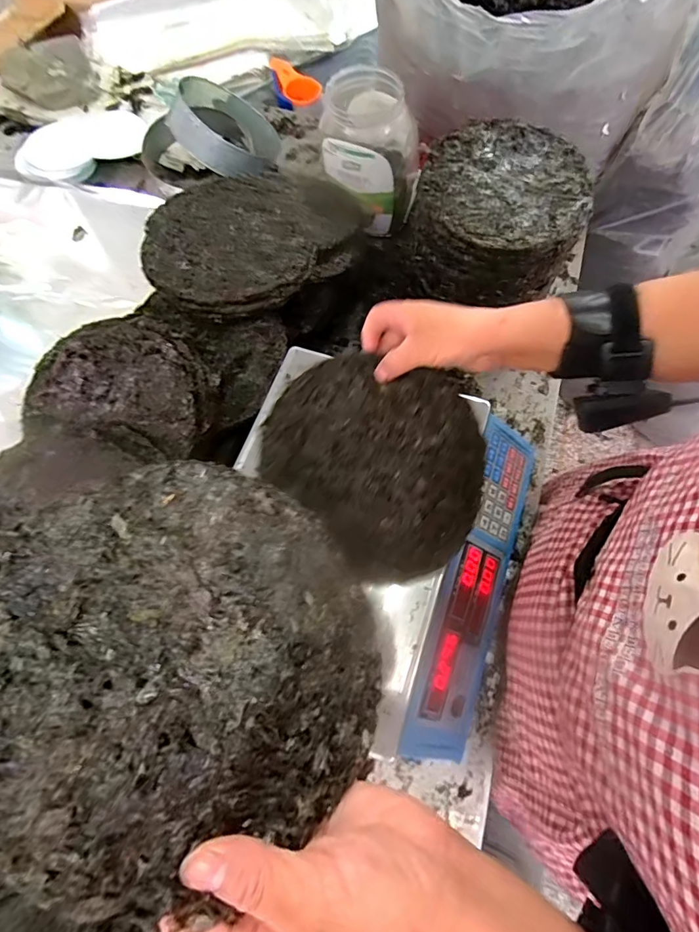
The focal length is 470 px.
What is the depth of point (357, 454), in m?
0.410
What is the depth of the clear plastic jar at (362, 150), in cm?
74.9
